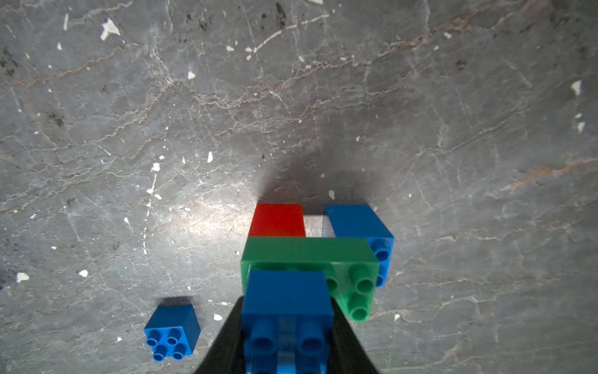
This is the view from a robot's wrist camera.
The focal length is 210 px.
the green brick near (307, 250) distance to camera: 9.8 cm
estimated depth of the blue brick near (287, 287): 8.1 cm
depth to the red brick near (277, 219): 13.1 cm
camera distance point (140, 89) minus point (348, 248): 2.3 cm
camera-to-blue leg near (355, 221) distance: 13.2 cm
